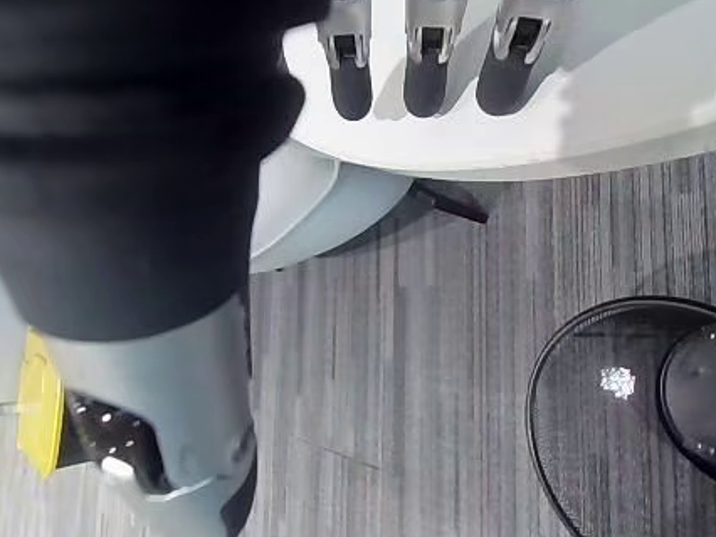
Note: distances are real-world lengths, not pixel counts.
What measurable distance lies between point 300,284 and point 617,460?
27.79 inches

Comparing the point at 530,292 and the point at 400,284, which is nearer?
the point at 530,292

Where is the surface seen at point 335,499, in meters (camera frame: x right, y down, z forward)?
(-0.045, 0.444, 1.008)

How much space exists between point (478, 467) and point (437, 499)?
0.327 ft

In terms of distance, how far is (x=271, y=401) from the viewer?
1195 mm

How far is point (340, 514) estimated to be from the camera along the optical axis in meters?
0.997

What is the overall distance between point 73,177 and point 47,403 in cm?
146.3

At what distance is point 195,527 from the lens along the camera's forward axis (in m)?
0.071

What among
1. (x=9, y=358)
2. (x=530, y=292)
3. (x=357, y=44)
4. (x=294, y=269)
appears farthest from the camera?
(x=9, y=358)

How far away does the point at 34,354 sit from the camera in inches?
52.57

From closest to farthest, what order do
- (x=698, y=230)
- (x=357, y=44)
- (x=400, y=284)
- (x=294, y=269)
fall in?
(x=357, y=44), (x=698, y=230), (x=400, y=284), (x=294, y=269)

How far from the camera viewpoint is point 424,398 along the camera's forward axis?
2.864ft

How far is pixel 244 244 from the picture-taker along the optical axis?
58mm

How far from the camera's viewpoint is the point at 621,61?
0.359 ft

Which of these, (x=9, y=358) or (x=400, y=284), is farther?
(x=9, y=358)

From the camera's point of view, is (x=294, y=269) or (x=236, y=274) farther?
(x=294, y=269)

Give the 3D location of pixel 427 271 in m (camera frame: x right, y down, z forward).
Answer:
(0.120, 0.003, 0.883)

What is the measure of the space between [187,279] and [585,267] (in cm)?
71.7

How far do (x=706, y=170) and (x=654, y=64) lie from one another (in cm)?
60.7

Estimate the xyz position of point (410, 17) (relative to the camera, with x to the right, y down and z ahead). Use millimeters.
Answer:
(13, -61, 120)

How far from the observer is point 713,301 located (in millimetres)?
591

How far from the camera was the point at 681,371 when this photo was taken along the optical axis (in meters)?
0.605

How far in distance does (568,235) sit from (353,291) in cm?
43.9
